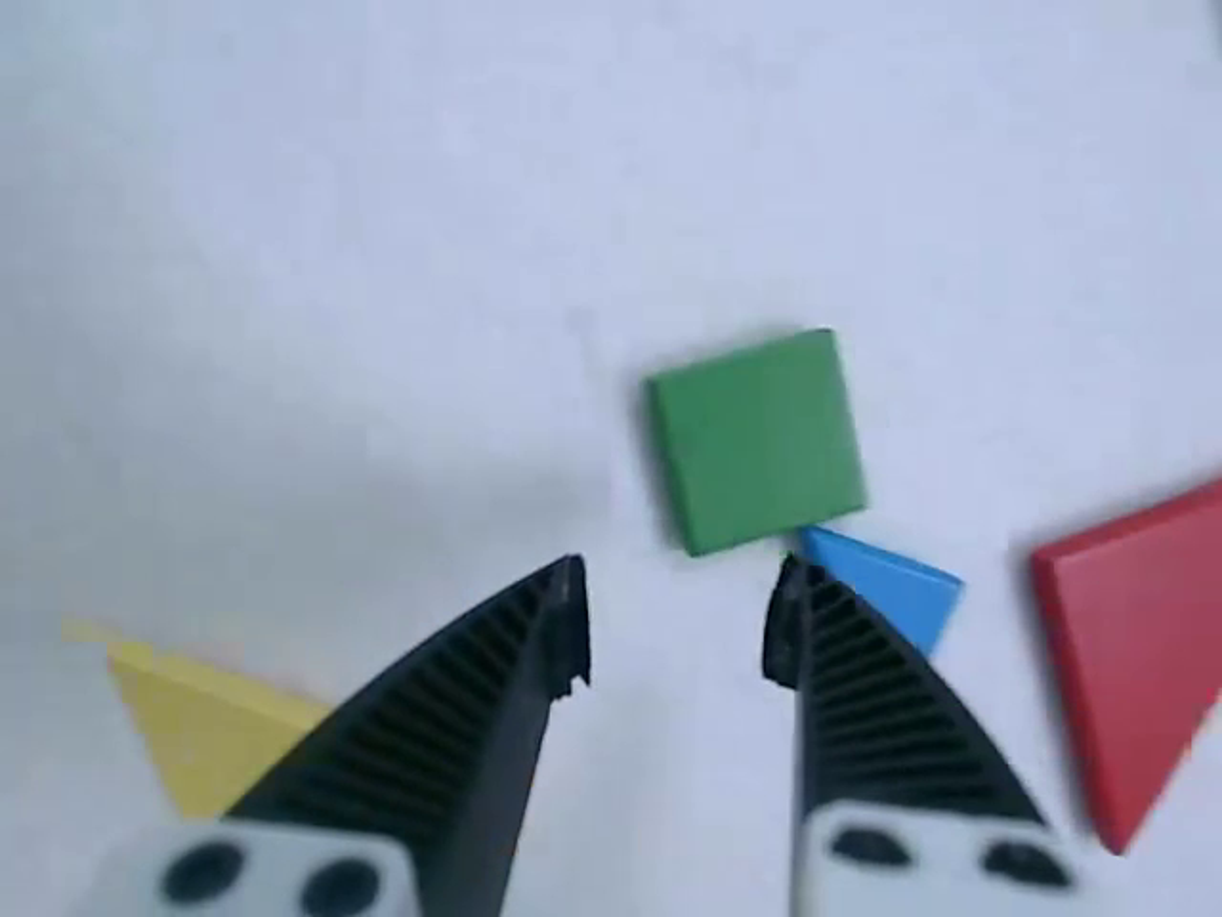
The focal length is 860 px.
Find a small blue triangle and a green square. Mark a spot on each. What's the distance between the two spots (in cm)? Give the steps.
Small blue triangle: at (913, 593), depth ~ 17.1 cm
Green square: at (753, 425), depth ~ 16.0 cm
Offset in the image plane ~ 4.7 cm
Depth offset = 17.1 - 16.0 = 1.1 cm
Straight-line distance = sqrt(offset in the image plane**2 + depth offset**2) = sqrt(4.7**2 + 1.1**2) = 4.8 cm
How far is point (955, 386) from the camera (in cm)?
17.3
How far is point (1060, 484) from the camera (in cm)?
17.7
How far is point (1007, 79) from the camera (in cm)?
16.8
